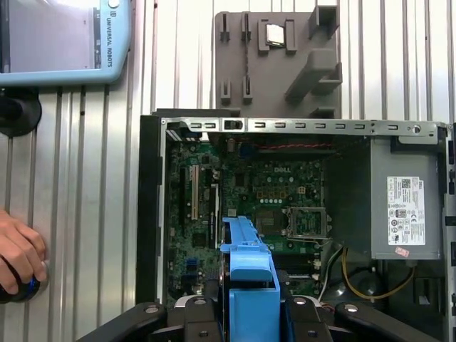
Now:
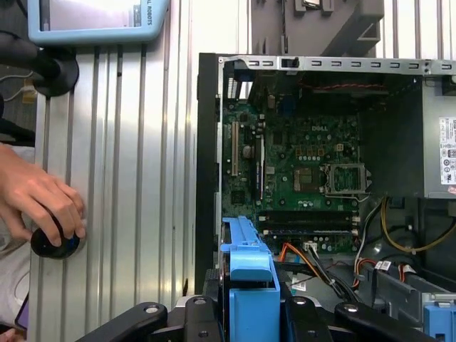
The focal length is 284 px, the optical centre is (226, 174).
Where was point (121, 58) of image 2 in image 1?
[84, 97]
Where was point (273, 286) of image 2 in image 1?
on the gripper
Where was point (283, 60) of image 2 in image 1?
[226, 121]
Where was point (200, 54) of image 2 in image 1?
[142, 116]
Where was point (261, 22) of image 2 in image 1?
[224, 60]
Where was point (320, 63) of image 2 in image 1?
[263, 124]
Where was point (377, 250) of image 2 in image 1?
[340, 292]
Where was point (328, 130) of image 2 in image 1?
[291, 172]
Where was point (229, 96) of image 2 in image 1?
[189, 139]
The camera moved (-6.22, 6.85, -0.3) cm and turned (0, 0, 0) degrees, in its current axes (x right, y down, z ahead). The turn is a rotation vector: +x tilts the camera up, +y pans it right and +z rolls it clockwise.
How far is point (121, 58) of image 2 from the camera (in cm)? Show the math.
Same point in image 1: (84, 97)
Lens distortion: small
Without the rotation = (84, 97) rotated by (0, 0, 0) degrees = (84, 97)
Shift in y = 97 - 58 = 39 px
Pixels from centre = 97 - 174 = -77 px
Depth = (focal length * move down - pixels from centre * move ahead) / shift = (284 * 6.85 - (-77) * (-0.3)) / 39 = (1945.4 - 23.1) / 39 = 1922.3 / 39 = 49.3 cm
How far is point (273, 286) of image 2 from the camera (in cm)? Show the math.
Same point in image 1: it moves with the camera, so can't triangulate
Depth by eye: about 12.1 cm
